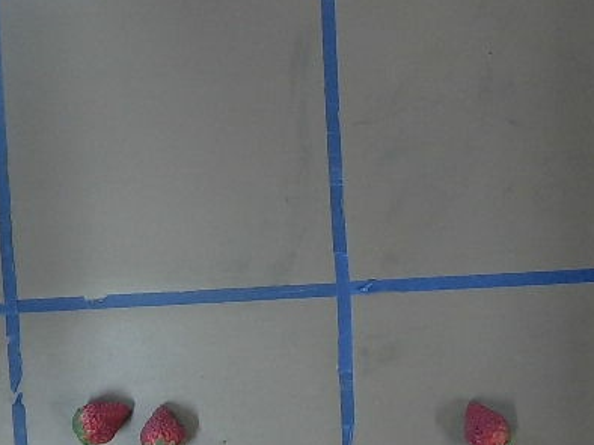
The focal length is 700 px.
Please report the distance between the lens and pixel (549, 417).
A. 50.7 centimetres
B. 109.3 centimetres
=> A.
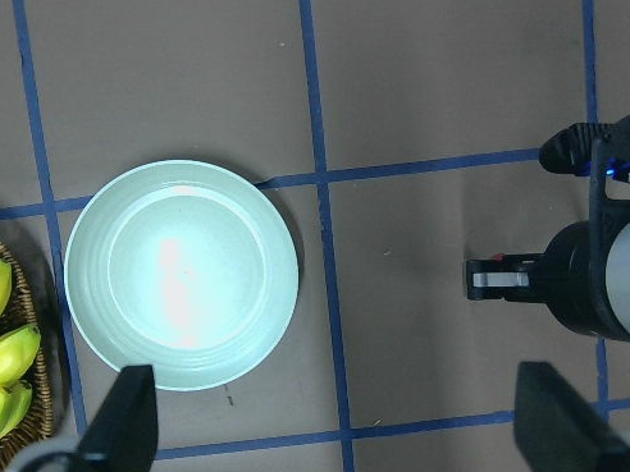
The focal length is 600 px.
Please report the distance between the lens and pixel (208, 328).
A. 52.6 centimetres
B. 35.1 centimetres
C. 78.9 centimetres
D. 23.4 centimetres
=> A.
